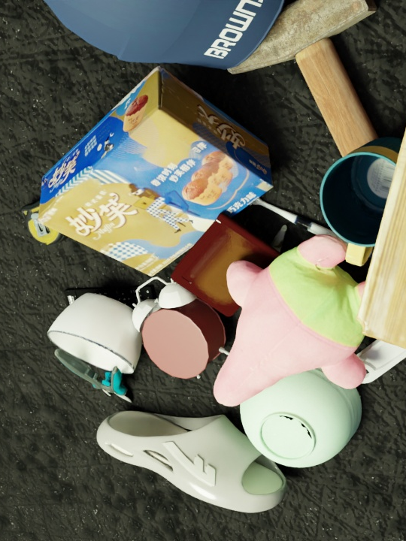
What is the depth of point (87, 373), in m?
0.889
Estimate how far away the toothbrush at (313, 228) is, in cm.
76.4
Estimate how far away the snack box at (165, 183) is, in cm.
73.8
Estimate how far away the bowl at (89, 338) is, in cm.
86.9
